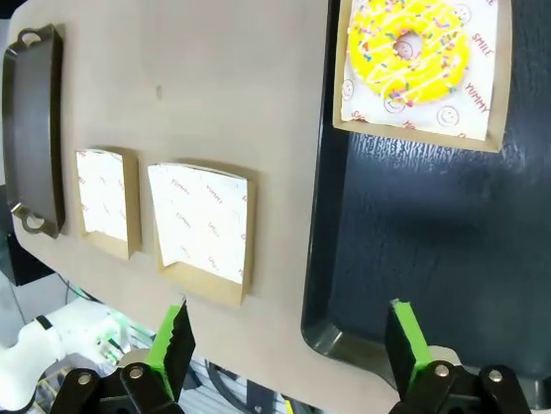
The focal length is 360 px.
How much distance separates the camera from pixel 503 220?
0.843 ft

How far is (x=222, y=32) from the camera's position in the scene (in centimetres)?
35.1

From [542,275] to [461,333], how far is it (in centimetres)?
9.4

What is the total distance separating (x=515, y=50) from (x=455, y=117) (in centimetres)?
8.1

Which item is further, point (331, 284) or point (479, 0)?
point (331, 284)

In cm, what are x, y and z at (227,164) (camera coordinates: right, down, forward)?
(-5.2, -4.6, 38.3)

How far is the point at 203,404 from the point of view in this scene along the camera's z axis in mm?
732

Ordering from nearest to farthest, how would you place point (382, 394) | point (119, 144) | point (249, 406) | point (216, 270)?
point (382, 394) → point (216, 270) → point (119, 144) → point (249, 406)

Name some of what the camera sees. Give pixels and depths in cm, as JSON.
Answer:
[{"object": "yellow donut", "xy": [407, 45], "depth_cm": 23.8}]

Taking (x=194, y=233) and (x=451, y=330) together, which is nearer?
(x=451, y=330)

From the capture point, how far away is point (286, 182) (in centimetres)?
35.3

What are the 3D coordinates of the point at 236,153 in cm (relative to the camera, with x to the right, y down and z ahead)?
(-4.1, -5.6, 37.4)

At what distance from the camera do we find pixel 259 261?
39.1 cm

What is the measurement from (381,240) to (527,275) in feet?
0.46

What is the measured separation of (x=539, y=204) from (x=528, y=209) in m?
0.01

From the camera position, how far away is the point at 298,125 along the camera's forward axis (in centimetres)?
33.4

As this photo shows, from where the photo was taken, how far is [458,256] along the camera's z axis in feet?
0.92

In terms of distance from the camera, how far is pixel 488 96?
23.4 centimetres
